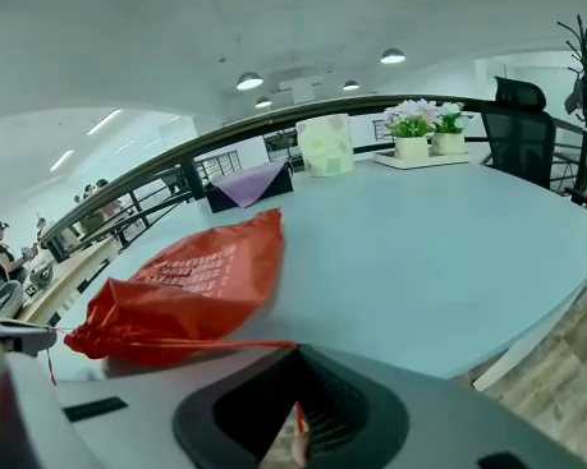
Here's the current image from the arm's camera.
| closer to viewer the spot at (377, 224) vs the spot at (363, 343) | the spot at (363, 343) |
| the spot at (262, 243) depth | 9.7 inches |
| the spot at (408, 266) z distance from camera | 7.4 inches |
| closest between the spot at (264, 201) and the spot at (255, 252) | the spot at (255, 252) |
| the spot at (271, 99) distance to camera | 212.1 inches |
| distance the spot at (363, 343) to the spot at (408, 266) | 4.2 inches |
